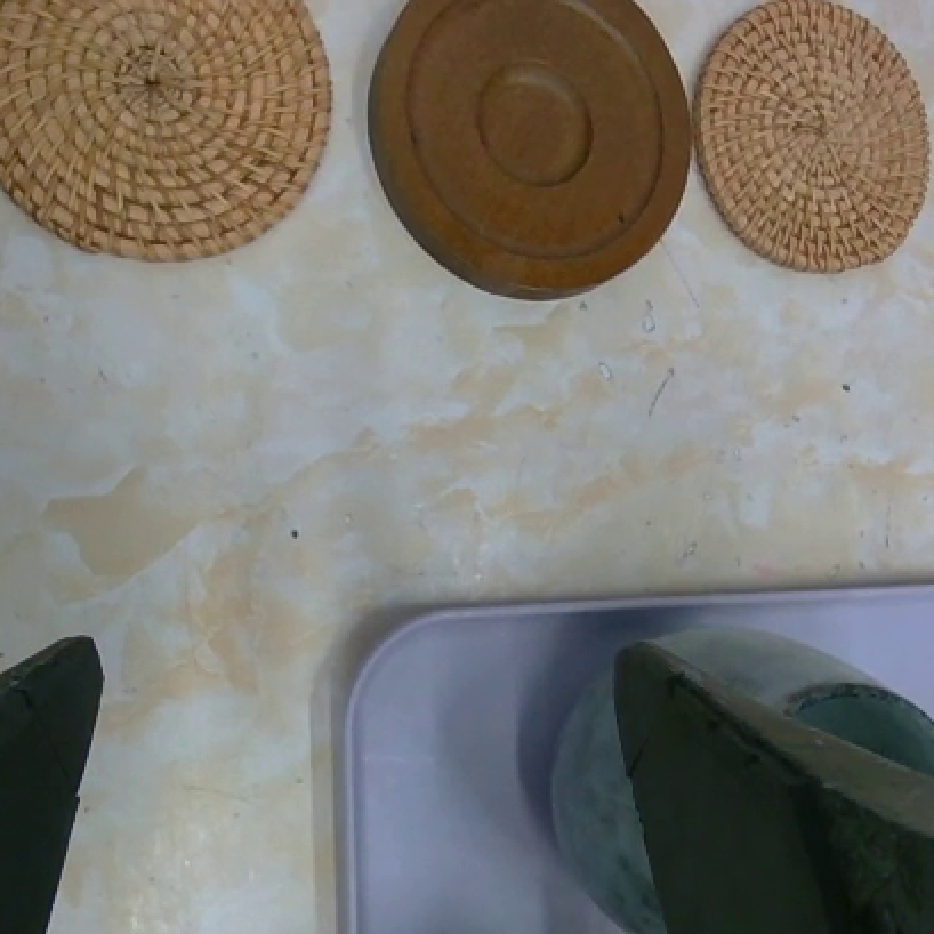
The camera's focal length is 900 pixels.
Would pulling the woven coaster at (154, 126) to the left bring it closer to the centre of the photo?
no
Answer true or false: in the wrist camera view, the gripper is to the left of the brown disc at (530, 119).
true
